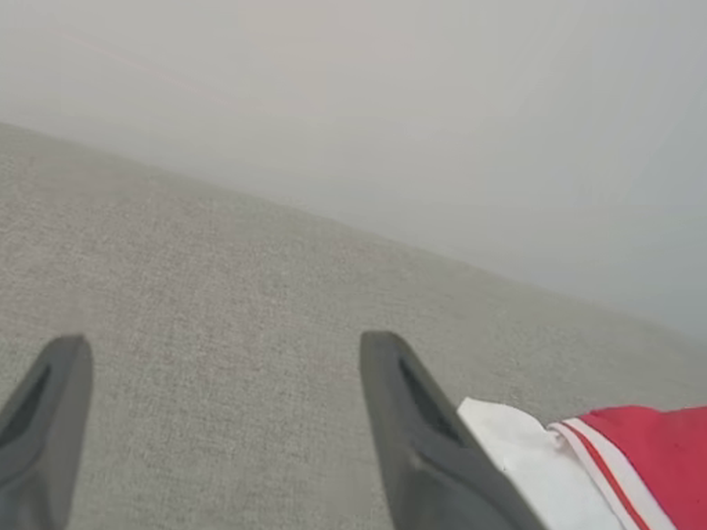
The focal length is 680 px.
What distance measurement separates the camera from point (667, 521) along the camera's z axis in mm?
294

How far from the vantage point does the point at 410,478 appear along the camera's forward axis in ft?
0.278

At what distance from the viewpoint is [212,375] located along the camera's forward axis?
0.974ft

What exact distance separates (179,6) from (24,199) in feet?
0.891

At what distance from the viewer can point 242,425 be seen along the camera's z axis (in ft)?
0.921

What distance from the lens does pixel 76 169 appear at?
1.360ft

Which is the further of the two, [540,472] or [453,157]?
[453,157]

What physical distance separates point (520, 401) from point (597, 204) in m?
0.413

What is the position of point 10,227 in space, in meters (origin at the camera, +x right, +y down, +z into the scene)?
(-0.182, -0.020, 0.339)

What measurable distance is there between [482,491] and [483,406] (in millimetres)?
264

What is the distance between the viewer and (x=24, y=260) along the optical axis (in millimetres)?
320

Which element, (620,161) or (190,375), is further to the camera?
(620,161)

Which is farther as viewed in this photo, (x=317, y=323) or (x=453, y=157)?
(x=453, y=157)

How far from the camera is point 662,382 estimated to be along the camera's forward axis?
1.401ft

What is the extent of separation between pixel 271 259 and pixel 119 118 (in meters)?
0.312

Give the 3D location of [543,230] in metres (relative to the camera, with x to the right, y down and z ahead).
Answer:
(0.188, -0.036, 0.729)

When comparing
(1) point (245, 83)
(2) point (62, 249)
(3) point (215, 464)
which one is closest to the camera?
(3) point (215, 464)

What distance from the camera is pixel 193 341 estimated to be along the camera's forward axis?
0.311m

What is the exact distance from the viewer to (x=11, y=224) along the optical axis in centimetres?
34.2

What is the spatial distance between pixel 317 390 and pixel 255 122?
0.379 m

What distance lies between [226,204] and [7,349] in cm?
19.1

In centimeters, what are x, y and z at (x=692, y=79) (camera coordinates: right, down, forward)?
(29.6, -16.5, 64.6)

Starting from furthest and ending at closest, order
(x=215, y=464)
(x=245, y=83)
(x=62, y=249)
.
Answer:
(x=245, y=83) > (x=62, y=249) > (x=215, y=464)
